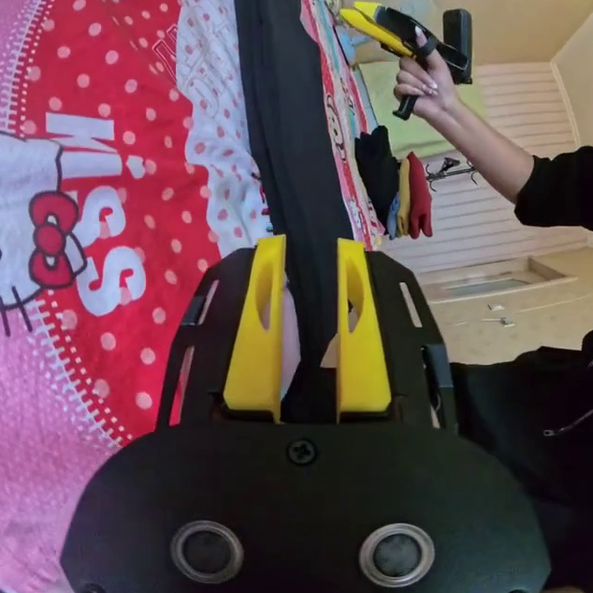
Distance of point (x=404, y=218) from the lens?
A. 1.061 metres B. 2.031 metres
A.
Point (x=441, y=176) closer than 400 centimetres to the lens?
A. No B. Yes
B.
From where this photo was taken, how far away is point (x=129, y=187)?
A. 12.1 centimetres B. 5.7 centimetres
A.
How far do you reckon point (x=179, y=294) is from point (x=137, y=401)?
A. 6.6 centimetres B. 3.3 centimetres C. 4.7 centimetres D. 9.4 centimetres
A.
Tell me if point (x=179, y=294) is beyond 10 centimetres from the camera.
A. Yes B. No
A.
